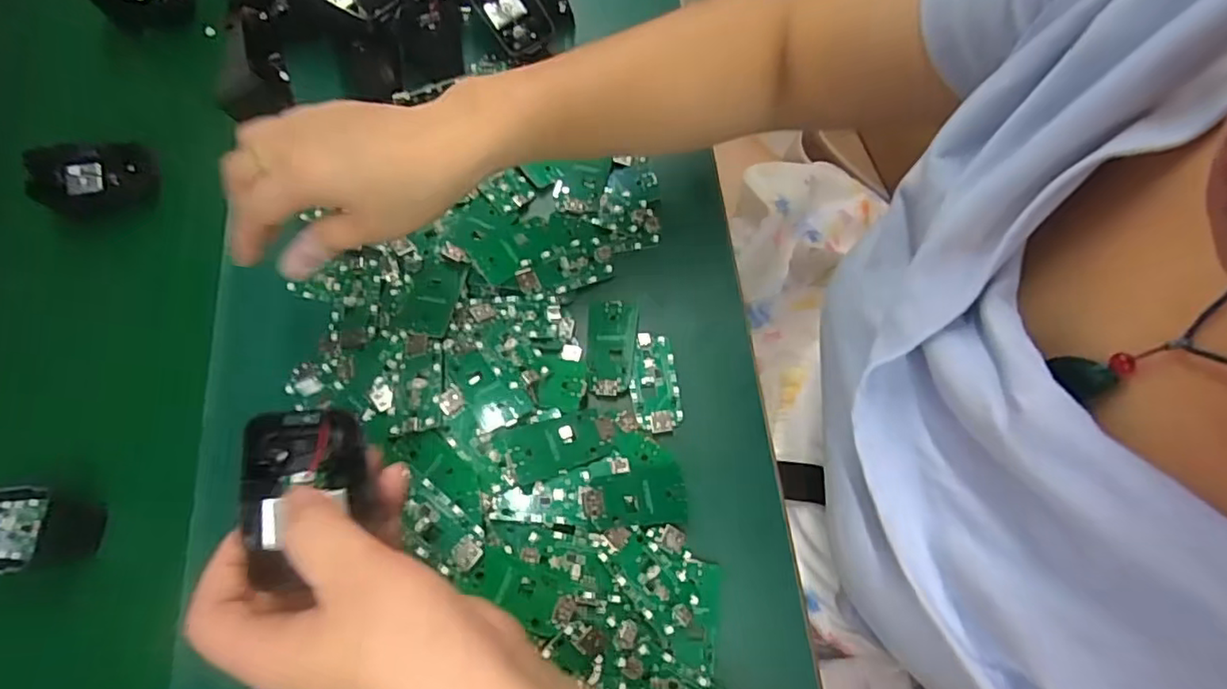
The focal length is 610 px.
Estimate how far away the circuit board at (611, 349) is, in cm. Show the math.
Edge pixels: (614, 300), (607, 398)
True size ≈ 6.3 cm
Size in pixels = sqrt((614 - 607)^2 + (398 - 300)^2) = 98 px
Depth = focal length * true size / size in pixels = 610 * 6.3 / 98 = 39.2 cm
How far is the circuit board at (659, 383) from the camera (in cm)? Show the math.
Edge pixels: (644, 332), (661, 434)
True size ≈ 6.5 cm
Size in pixels = sqrt((661 - 644)^2 + (434 - 332)^2) = 103 px
Depth = focal length * true size / size in pixels = 610 * 6.5 / 103 = 38.5 cm
